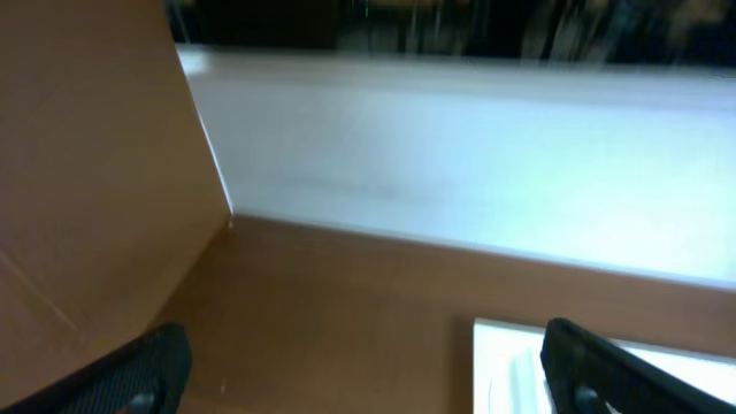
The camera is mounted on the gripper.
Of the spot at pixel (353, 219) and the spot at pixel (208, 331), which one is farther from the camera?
spot at pixel (353, 219)

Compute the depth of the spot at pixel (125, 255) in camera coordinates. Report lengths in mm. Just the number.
623

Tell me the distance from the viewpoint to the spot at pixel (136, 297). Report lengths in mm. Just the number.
657

